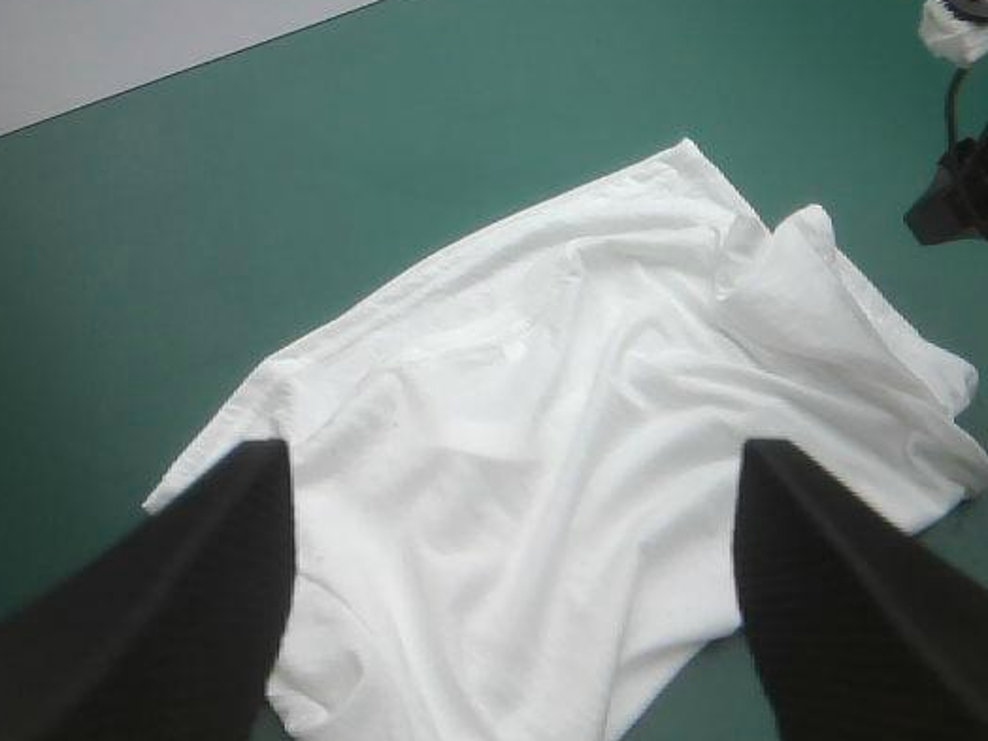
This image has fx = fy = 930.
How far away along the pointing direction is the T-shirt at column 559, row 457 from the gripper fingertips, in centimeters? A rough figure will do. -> 37cm.
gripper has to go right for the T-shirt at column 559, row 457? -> Yes.
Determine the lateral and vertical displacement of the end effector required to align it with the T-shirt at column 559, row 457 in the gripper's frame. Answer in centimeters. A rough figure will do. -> Right: 3cm, down: 23cm.
